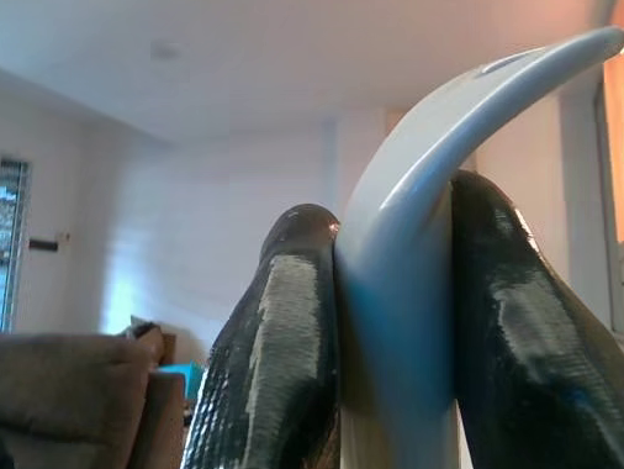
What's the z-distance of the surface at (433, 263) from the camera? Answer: 72 mm
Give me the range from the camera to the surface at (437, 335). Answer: 74 mm
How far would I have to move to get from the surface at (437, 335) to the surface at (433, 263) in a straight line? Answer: 11 mm
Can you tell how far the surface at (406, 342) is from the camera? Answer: 74 mm
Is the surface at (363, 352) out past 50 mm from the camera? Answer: yep
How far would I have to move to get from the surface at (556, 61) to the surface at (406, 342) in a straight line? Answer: 48 mm
